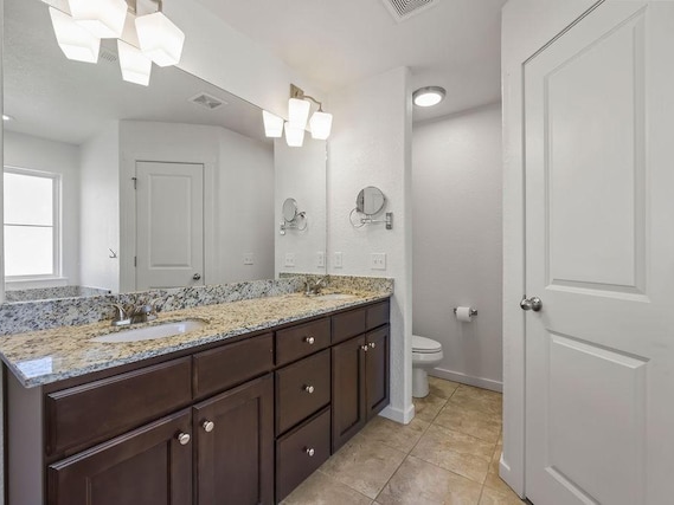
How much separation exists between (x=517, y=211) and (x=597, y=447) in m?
0.98

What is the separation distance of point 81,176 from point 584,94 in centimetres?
201

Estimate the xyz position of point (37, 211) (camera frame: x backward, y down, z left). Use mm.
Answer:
(-1138, -153, 1100)

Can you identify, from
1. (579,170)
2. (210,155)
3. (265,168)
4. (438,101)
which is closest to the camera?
(579,170)

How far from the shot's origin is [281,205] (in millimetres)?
2066

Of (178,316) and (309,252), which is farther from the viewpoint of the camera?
(309,252)

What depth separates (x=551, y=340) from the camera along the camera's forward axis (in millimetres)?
1256

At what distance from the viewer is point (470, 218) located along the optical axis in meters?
2.57

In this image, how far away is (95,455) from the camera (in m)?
0.78

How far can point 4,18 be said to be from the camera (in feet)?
3.41

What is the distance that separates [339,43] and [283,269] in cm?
146

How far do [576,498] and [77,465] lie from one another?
167 cm

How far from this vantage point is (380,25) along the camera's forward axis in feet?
5.47

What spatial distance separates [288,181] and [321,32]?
35.2 inches

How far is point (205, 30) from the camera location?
1.60m

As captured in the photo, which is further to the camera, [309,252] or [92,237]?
[309,252]

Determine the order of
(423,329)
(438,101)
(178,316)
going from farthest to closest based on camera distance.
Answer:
(423,329) > (438,101) > (178,316)

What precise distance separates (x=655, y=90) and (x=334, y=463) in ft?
6.75

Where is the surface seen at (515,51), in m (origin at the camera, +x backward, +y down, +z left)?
(-1.42, -0.96, -0.86)

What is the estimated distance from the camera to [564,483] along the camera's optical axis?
1.19 m

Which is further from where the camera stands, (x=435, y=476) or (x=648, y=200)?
(x=435, y=476)

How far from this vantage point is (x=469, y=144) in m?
2.56

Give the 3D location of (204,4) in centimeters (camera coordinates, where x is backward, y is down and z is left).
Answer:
(-156, -128, 68)
